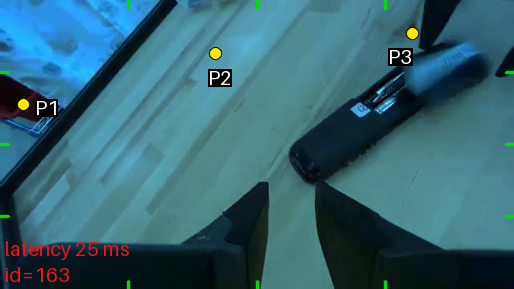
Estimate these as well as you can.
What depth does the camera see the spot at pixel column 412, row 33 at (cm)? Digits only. 23.3
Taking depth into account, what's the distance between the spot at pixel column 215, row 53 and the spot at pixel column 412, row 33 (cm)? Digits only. 24.4
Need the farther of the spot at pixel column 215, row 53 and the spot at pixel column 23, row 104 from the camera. spot at pixel column 23, row 104
